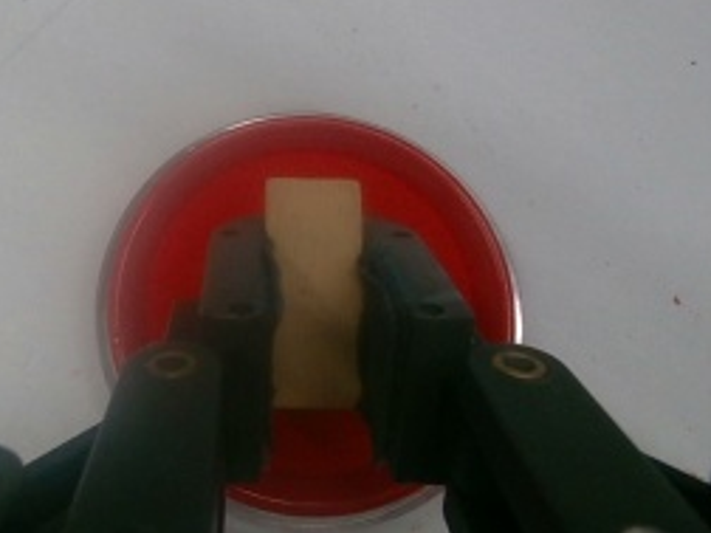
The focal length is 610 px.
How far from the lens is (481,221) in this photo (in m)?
0.122

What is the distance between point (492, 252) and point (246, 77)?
68 mm

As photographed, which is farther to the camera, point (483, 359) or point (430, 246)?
point (430, 246)

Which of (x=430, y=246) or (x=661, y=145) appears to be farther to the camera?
(x=661, y=145)

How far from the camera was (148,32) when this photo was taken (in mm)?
138

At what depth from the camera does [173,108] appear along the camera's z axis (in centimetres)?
13.4

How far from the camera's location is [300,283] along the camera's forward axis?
3.68 inches

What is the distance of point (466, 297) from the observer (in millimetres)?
121

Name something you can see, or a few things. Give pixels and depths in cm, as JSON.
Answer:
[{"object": "small tan block", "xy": [314, 283], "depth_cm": 9.4}]

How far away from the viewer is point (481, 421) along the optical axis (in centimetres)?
7.1

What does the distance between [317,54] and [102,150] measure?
5.5cm

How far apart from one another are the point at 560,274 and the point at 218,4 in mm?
101

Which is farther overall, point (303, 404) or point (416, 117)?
point (416, 117)

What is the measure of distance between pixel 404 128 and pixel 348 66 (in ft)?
0.067

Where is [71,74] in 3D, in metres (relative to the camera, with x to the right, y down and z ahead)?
(-0.065, -0.045, 0.132)

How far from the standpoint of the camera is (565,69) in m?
0.155

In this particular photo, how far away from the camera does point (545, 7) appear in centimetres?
16.0

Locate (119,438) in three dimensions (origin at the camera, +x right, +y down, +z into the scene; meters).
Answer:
(-0.024, 0.018, 0.059)
